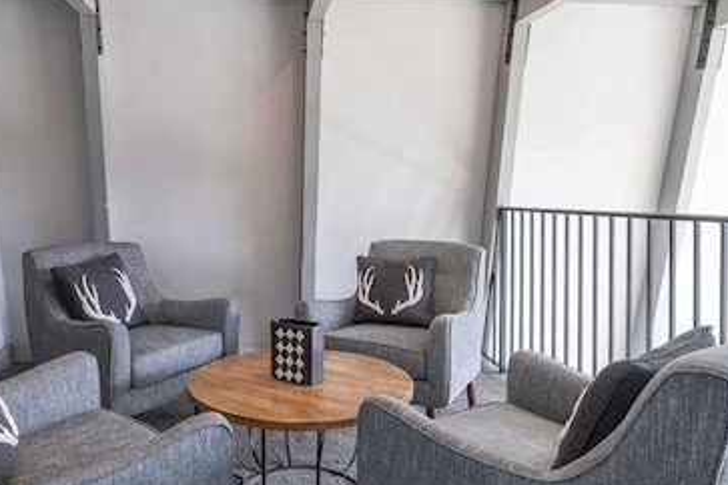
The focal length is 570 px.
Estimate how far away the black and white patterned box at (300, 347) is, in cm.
200.2
